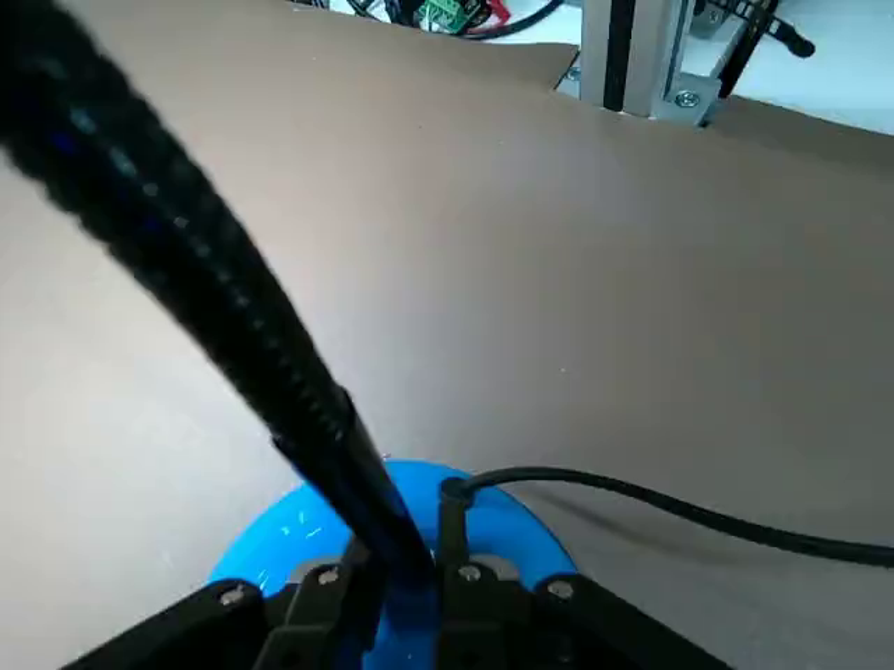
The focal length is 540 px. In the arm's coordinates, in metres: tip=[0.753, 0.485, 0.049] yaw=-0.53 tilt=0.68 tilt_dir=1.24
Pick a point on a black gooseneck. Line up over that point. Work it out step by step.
Black gooseneck: at (182, 265)
Spot straight below the gripper: (419, 526)
Offset right in the picture ≈ 0.007 m, ignoring height (the point only appears left of the landing spot because of the viewpoint)
Offset up in the picture ≈ -0.004 m
Picture right, in the arm's axes = (cos(yaw), sin(yaw)) = (cos(-0.53), sin(-0.53)) = (0.863, -0.506)
Picture up, in the arm's axes = (-sin(yaw), cos(yaw)) = (0.506, 0.863)
Move = offset right × picture right + offset up × picture up = 0.007 × (0.863, -0.506) + (-0.004) × (0.506, 0.863) = (0.004, -0.007) m
Goal = tip + move = (0.753, 0.485) + (0.004, -0.007) = (0.757, 0.478) m
Distance to move = √(0.004² + (-0.007)²) = 0.008 m
Lined up before the move (within 0.02 m)? 0.008 < 0.02, so yes
